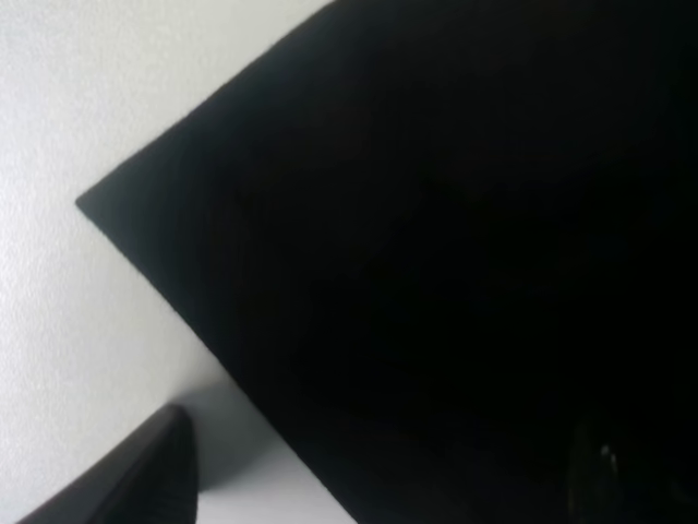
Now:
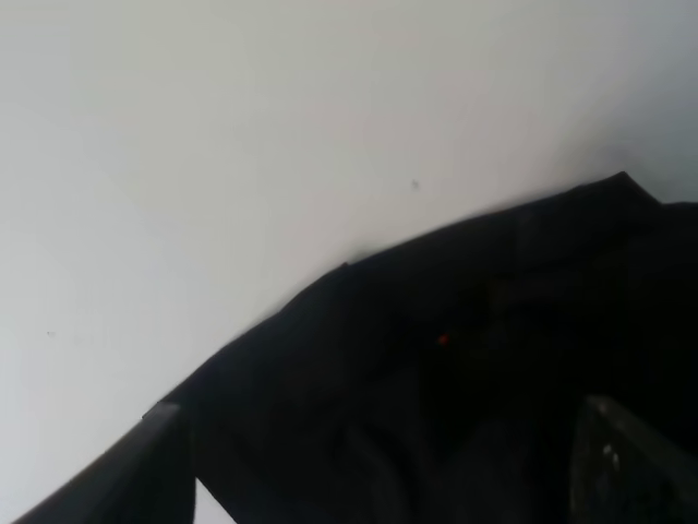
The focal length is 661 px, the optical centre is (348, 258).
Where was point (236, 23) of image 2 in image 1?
out of view
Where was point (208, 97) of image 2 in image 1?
out of view
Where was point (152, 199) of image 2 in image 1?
out of view
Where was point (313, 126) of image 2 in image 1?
out of view
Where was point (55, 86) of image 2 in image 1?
out of view
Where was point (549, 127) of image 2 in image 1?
out of view
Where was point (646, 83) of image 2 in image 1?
out of view
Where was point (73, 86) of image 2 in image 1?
out of view
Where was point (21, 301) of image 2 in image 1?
out of view
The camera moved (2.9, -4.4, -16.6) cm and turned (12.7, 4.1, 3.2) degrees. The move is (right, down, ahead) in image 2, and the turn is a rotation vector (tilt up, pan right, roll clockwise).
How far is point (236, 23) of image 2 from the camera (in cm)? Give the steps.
Same point in image 1: out of view, so can't triangulate
Estimated depth ≈ 26.4 cm
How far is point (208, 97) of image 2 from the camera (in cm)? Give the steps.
Same point in image 1: out of view, so can't triangulate
Estimated depth ≈ 26.6 cm
